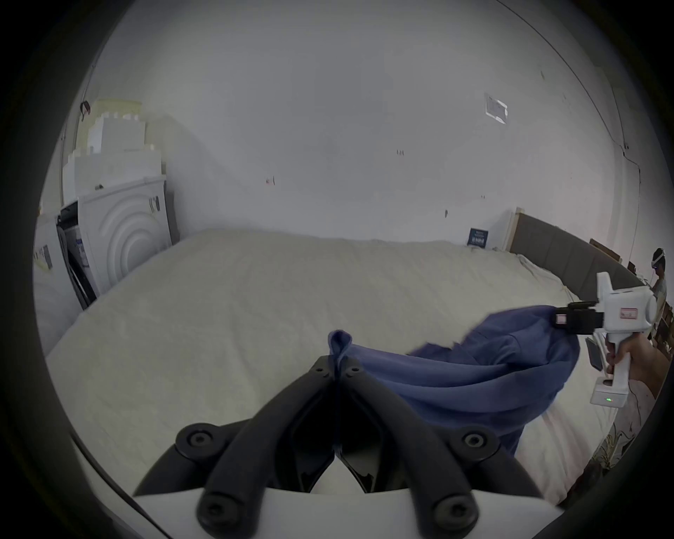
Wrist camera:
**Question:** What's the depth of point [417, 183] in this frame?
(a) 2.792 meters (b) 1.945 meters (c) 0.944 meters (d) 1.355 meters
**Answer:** c

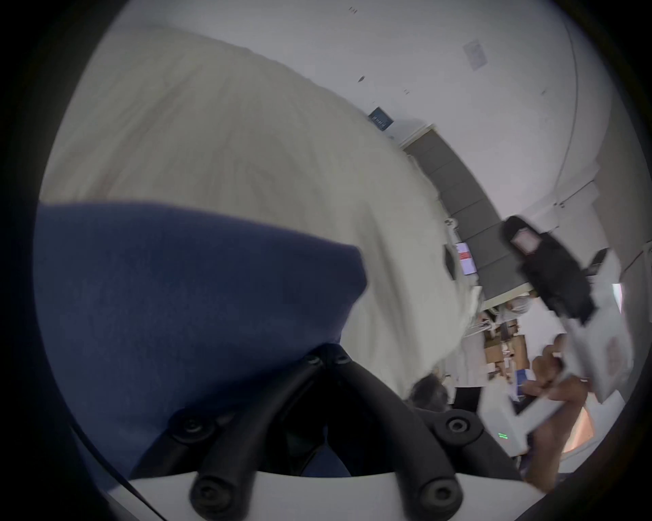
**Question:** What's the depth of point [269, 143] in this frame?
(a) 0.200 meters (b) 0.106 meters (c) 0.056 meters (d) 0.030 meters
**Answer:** a

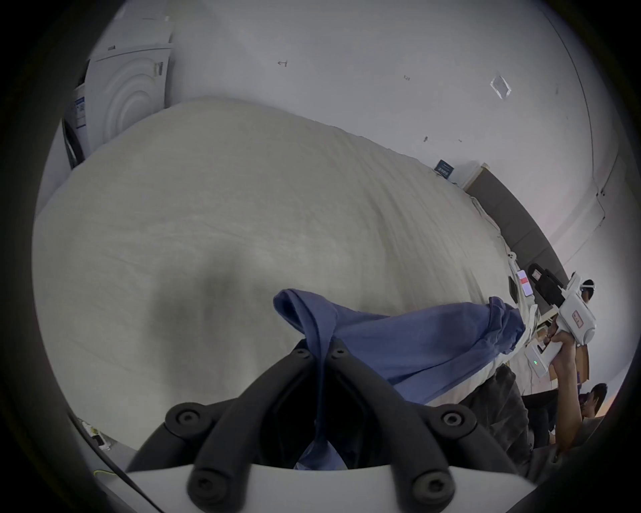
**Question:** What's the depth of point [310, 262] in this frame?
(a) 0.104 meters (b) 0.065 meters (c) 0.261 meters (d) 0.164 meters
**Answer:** c

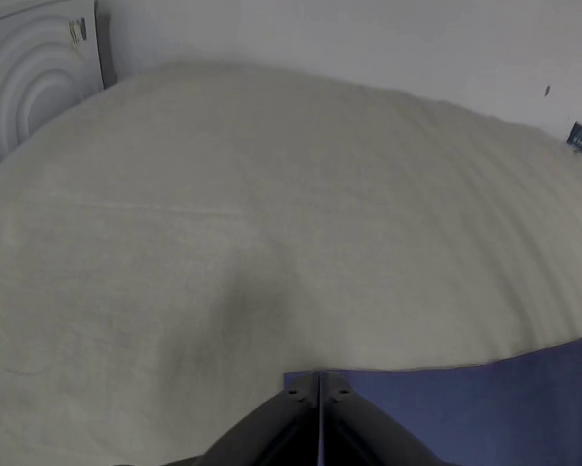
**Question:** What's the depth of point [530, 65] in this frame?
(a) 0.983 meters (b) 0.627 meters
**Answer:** b

